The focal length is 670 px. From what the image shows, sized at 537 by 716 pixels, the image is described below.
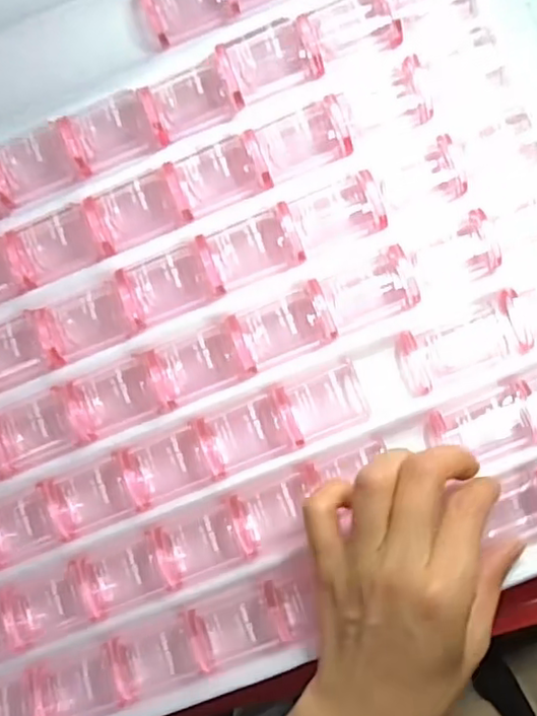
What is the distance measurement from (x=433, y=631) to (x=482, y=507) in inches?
2.19

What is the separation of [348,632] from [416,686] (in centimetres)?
3.5

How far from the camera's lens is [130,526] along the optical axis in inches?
12.93

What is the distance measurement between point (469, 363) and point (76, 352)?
19.5cm

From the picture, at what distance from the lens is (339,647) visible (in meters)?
0.26

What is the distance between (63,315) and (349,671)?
0.22m

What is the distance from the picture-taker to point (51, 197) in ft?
1.25

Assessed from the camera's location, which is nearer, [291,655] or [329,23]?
[291,655]

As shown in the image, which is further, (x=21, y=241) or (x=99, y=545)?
(x=21, y=241)

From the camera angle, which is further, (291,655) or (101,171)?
(101,171)

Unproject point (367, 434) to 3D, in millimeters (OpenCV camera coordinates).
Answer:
(50, 40, 321)

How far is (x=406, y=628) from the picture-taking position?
0.790 ft

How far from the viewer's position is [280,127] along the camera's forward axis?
35.6 cm

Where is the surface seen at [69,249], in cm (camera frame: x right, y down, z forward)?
(-9.6, -4.8, 36.3)

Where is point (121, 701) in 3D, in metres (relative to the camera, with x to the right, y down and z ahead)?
(-0.071, 0.169, 0.309)

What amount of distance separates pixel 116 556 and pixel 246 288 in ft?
0.48

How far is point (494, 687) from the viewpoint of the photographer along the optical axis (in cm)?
34.6

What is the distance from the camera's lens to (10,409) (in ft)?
1.13

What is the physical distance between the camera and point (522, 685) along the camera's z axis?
341 millimetres

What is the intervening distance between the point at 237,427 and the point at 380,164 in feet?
0.48

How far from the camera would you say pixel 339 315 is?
331 mm
